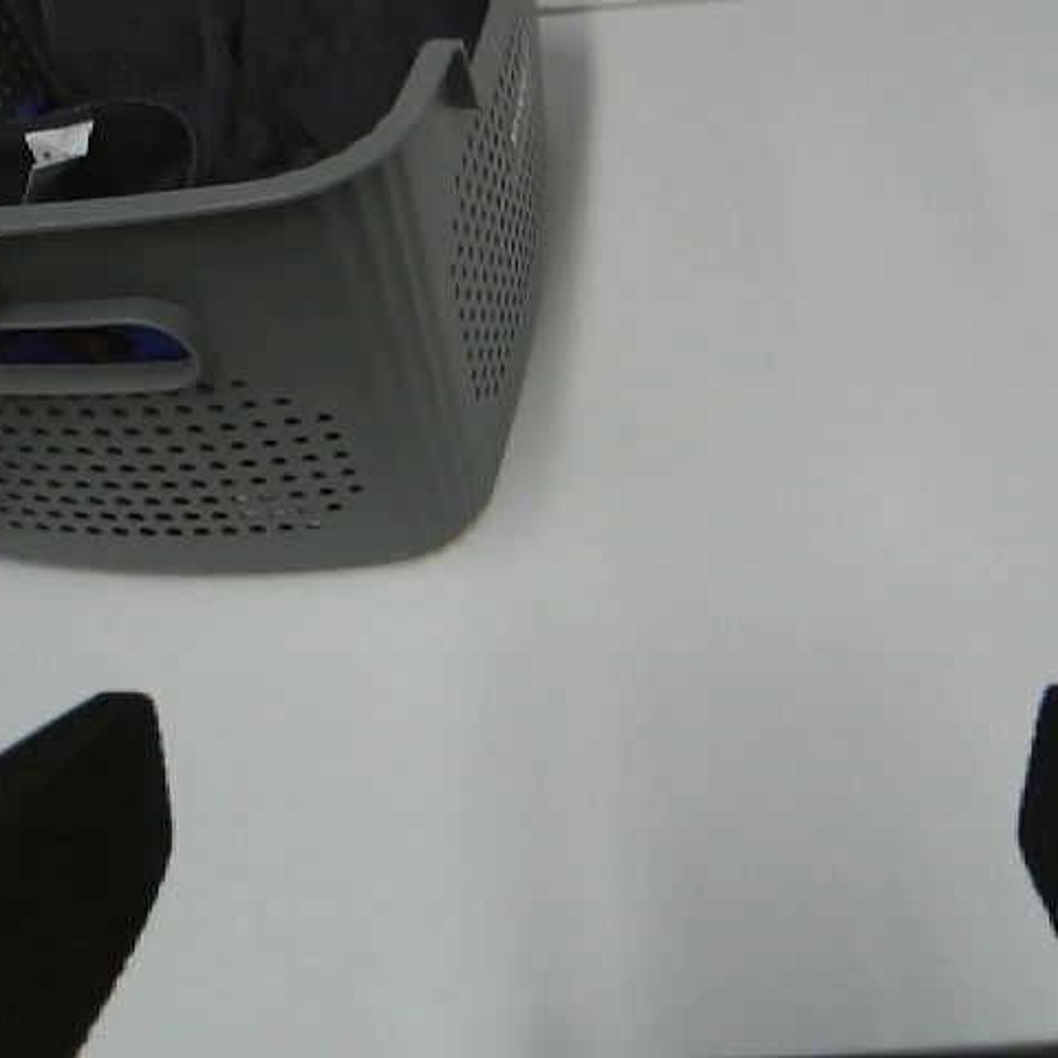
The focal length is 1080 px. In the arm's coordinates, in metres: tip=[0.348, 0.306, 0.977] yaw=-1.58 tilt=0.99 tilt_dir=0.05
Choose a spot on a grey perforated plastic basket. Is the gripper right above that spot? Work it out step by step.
Grey perforated plastic basket: pixel (371, 333)
Where the gripper would land: below the image
Gap right in the image ≈ -0.076 m
Gap up in the image ≈ 0.182 m
Image right, in the arm's axes = (cos(yaw), sin(yaw)) = (cos(-1.58), sin(-1.58)) = (-0.009, -1.000)
Image up, in the arm's axes = (-sin(yaw), cos(yaw)) = (1.000, -0.009)
Move = gap right × image right + gap up × image up = -0.076 × (-0.009, -1.000) + 0.182 × (1.000, -0.009) = (0.183, 0.074) m
New position = tip + move = (0.348, 0.306) + (0.183, 0.074) = (0.531, 0.380) m
Distance to move = √(0.183² + 0.074²) = 0.197 m
Lined up (within 0.02 m)? 0.197 ≥ 0.02, so no
